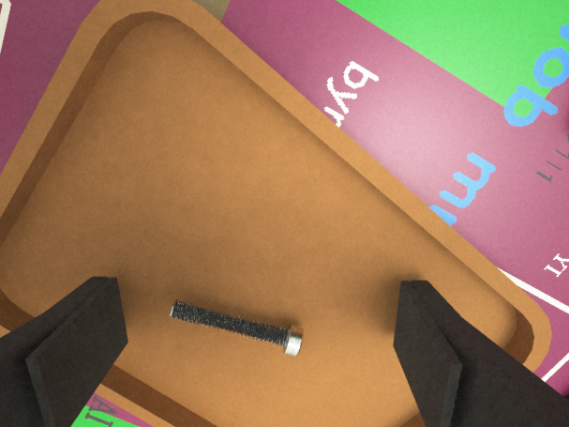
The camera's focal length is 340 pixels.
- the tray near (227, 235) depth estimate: 10 centimetres
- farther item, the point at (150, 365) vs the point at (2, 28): the point at (150, 365)
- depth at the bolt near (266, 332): 11 centimetres
